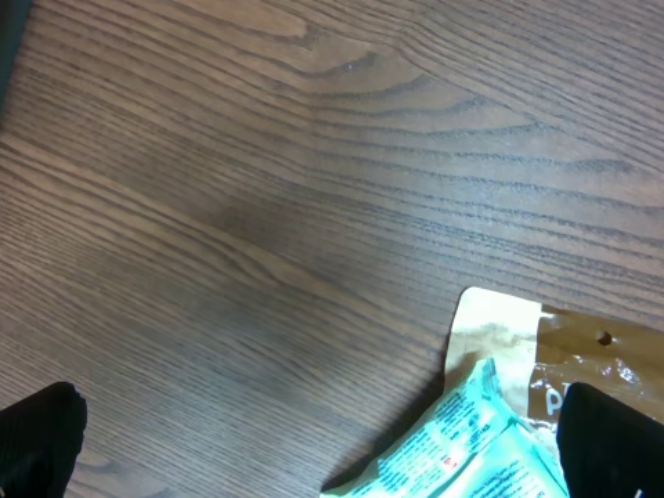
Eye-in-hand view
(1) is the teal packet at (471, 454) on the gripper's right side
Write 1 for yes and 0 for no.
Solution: 1
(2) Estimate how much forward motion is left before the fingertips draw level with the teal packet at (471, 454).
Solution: 8.5 centimeters
